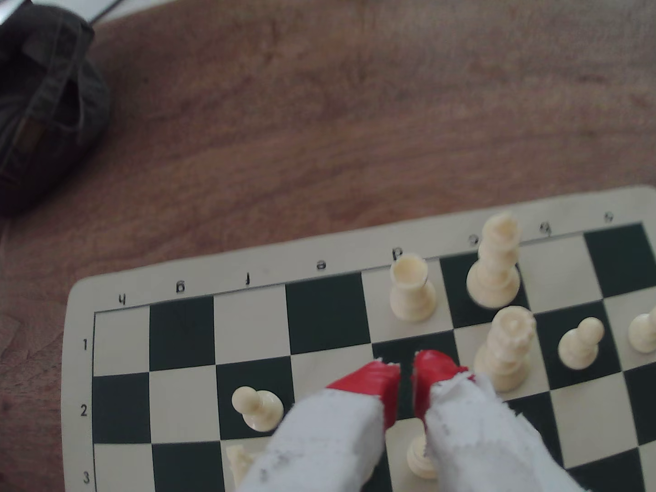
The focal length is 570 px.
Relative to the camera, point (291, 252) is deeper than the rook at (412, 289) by 5.4 cm.
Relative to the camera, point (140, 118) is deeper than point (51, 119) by 5.6 cm.
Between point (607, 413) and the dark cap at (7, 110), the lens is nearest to point (607, 413).
